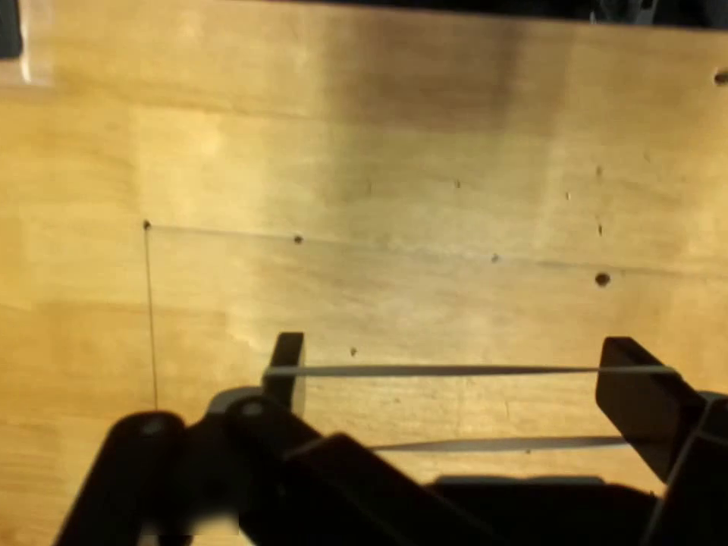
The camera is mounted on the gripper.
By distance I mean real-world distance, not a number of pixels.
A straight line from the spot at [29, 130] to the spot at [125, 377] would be 188 mm long.
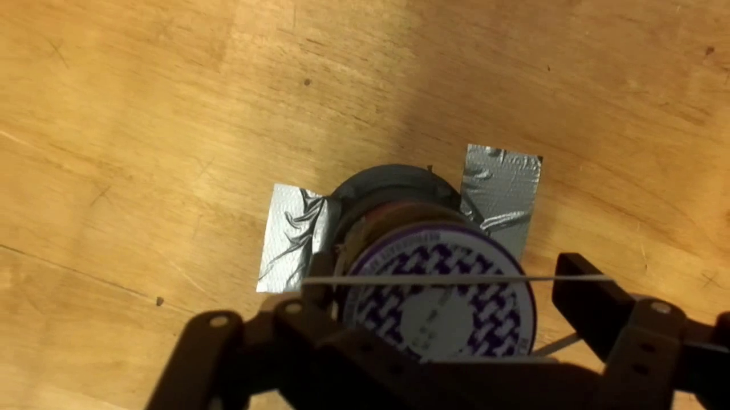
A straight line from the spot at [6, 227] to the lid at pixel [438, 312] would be 289 mm long.
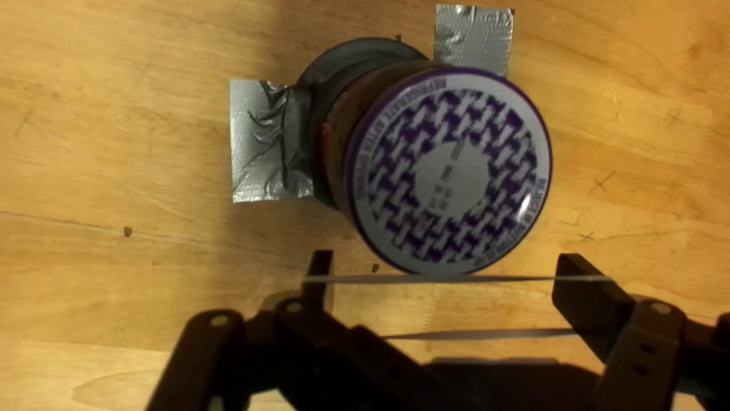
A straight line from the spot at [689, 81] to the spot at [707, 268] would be 152 mm long.
